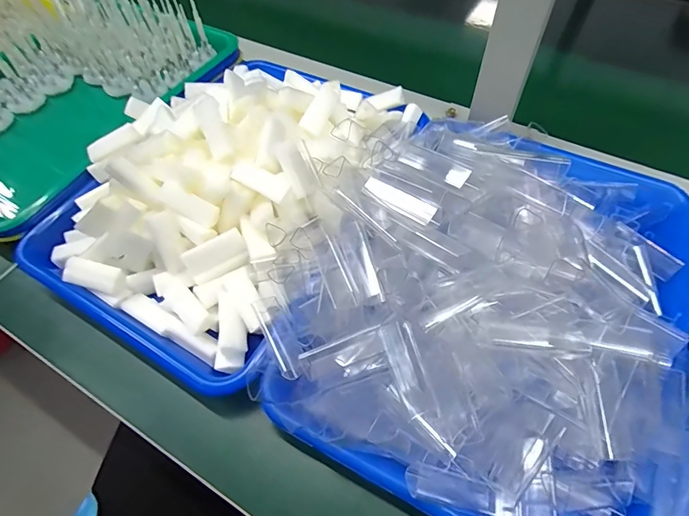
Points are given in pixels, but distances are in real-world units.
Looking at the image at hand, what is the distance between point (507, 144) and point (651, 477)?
27.0 centimetres

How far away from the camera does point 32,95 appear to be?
1.518ft

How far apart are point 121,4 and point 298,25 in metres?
1.43

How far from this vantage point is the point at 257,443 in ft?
0.96

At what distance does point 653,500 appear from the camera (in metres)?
0.23

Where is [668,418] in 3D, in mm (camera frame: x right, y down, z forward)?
(188, 93, 242)

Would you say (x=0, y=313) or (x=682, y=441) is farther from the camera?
(x=0, y=313)

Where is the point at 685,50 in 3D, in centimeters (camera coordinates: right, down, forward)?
(106.6, -65.1, 129.3)

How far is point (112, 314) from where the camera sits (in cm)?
32.5

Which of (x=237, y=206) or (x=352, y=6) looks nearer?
(x=237, y=206)

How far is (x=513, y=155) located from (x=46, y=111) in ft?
1.65

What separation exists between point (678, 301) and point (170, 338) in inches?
14.84

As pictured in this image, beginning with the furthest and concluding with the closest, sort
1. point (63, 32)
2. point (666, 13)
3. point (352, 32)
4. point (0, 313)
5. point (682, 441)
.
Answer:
1. point (352, 32)
2. point (666, 13)
3. point (63, 32)
4. point (0, 313)
5. point (682, 441)

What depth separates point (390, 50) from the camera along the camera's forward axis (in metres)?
2.00

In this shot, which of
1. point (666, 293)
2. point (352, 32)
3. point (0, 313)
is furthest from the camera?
point (352, 32)

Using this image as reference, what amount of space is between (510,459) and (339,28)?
2003 mm

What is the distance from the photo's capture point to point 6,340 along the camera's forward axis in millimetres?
1031

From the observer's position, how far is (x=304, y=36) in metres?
1.79

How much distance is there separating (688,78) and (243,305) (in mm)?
1689

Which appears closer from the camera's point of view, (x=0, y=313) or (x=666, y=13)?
(x=0, y=313)

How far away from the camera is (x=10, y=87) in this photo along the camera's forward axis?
1.521ft

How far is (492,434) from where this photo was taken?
259mm

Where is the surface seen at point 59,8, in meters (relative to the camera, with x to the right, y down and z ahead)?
(-0.337, -0.295, 0.489)
